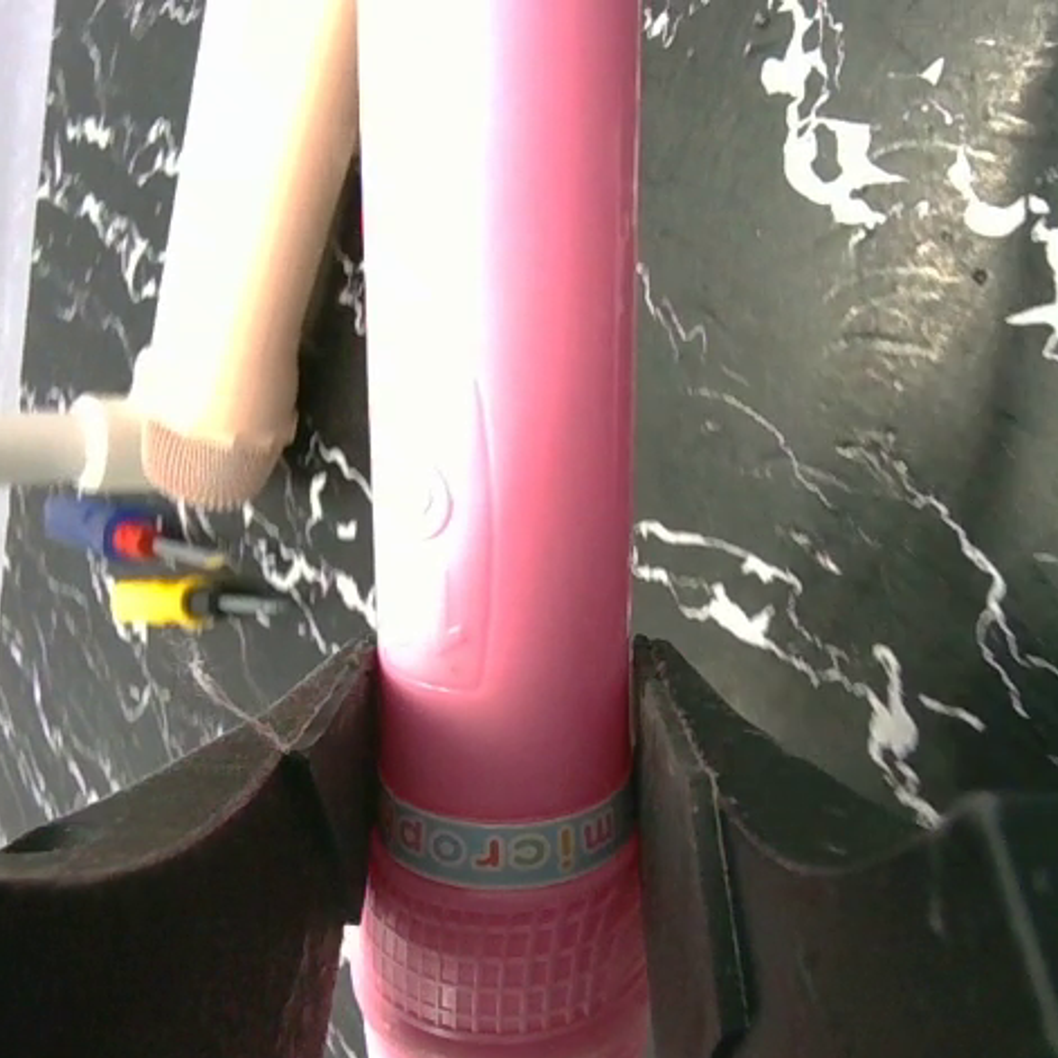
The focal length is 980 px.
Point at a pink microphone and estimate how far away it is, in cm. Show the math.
Pixel: (499, 987)
Endpoints: (376, 539), (630, 539)
Size in pixels = 630 - 376 = 254 px
Real size ≈ 3.1 cm
Distance = focal length * real size / size in pixels = 980 * 3.1 / 254 = 12.0 cm
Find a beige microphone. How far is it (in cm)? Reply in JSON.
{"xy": [268, 147], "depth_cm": 26.7}
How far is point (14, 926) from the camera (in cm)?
4.8
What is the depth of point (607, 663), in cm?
12.2
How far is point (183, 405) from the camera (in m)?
0.293
